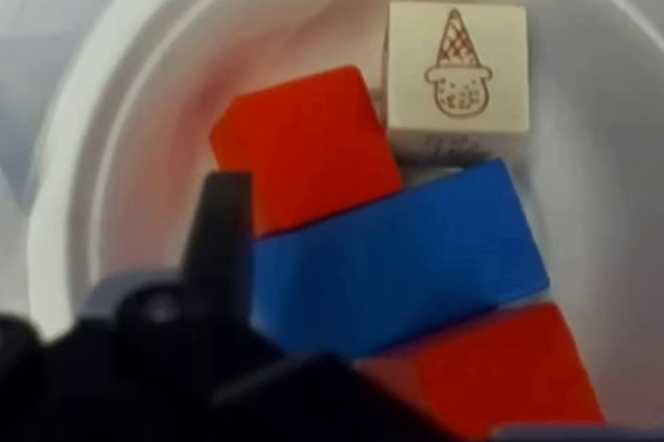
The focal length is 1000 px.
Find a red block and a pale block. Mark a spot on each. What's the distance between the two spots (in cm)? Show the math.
Red block: pixel (310, 147), depth ≈ 21.6 cm
Pale block: pixel (460, 80), depth ≈ 22.2 cm
Offset across the image ≈ 3.6 cm
Depth offset = 22.2 - 21.6 = 0.6 cm
Distance = √(offset across the image² + depth offset²) = √(3.6² + 0.6²) = 3.6 cm
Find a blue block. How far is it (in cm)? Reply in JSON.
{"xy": [405, 262], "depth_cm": 21.1}
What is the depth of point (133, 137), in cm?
20.5
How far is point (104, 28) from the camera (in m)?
0.197
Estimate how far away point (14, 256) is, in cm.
18.6
